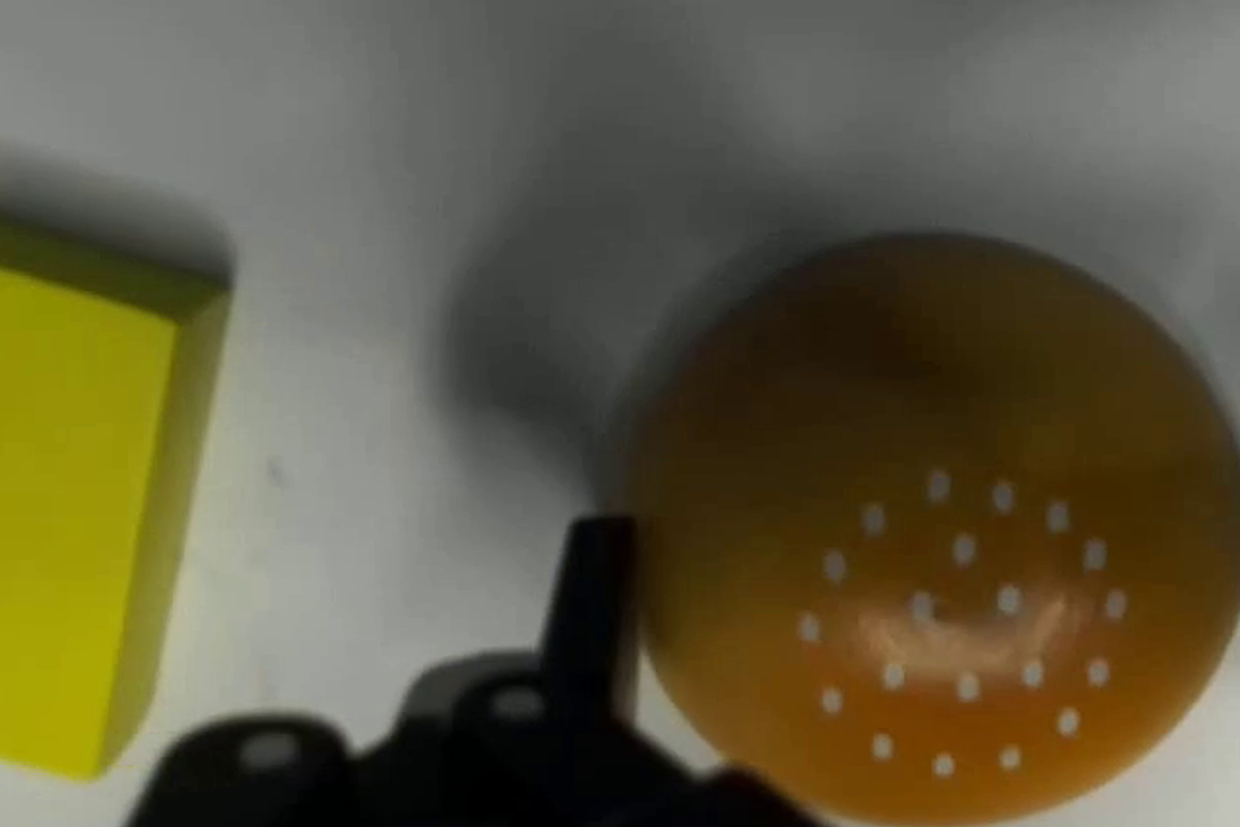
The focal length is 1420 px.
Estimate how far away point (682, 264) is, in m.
0.153
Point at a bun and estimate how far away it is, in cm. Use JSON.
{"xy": [930, 544], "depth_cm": 14.0}
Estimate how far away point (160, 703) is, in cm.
17.4
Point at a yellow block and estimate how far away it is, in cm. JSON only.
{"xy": [32, 494], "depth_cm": 14.8}
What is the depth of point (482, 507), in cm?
16.3
